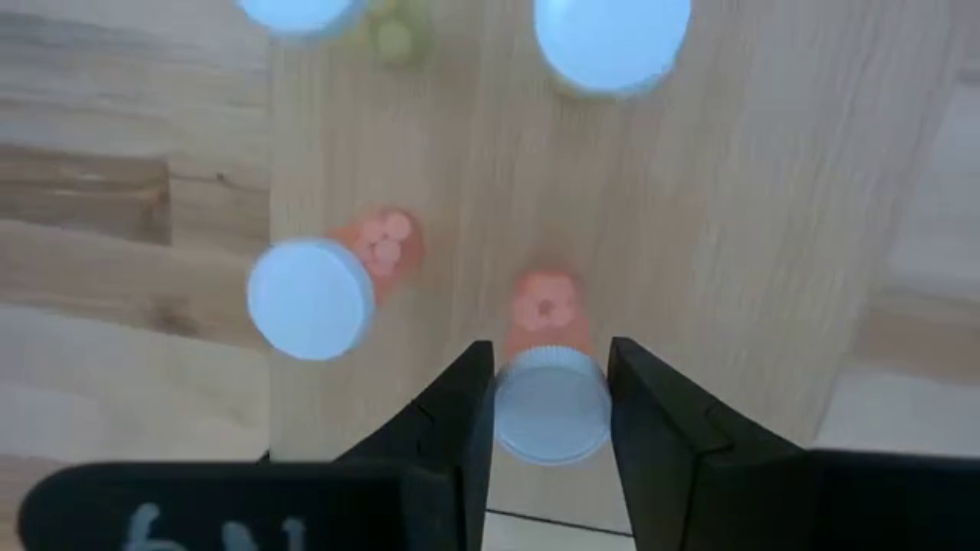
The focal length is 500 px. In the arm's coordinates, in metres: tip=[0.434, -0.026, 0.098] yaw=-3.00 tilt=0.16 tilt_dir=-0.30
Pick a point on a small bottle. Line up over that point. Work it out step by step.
Small bottle: pixel (553, 389)
Going straight down, the gripper lands at: (542, 363)
Error right in the picture ≈ 0.003 m
Error up in the picture ≈ 0.002 m
Picture right, in the arm's axes = (cos(yaw), sin(yaw)) = (cos(-3.00), sin(-3.00)) = (-0.990, -0.141)
Picture up, in the arm's axes = (-sin(yaw), cos(yaw)) = (0.141, -0.990)
Move = error right * picture right + error up * picture up = 0.003 * (-0.990, -0.141) + 0.002 * (0.141, -0.990) = (-0.003, -0.002) m
New position = tip + move = (0.434, -0.026) + (-0.003, -0.002) = (0.431, -0.028) m
Distance to move = sqrt((-0.003)^2 + (-0.002)^2) = 0.004 m
Lined up before moving (within 0.02 m)? 0.004 < 0.02, so yes
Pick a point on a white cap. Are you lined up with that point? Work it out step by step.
White cap: pixel (311, 291)
Going straight down, the gripper lands at: (542, 363)
Error right in the picture ≈ -0.049 m
Error up in the picture ≈ 0.016 m
Picture right, in the arm's axes = (cos(yaw), sin(yaw)) = (cos(-3.00), sin(-3.00)) = (-0.990, -0.141)
Picture up, in the arm's axes = (-sin(yaw), cos(yaw)) = (0.141, -0.990)
Move = error right * picture right + error up * picture up = -0.049 * (-0.990, -0.141) + 0.016 * (0.141, -0.990) = (0.051, -0.009) m
New position = tip + move = (0.434, -0.026) + (0.051, -0.009) = (0.485, -0.035) m
Distance to move = sqrt(0.051^2 + (-0.009)^2) = 0.052 m
Lined up (within 0.02 m)? 0.052 >= 0.02, so no
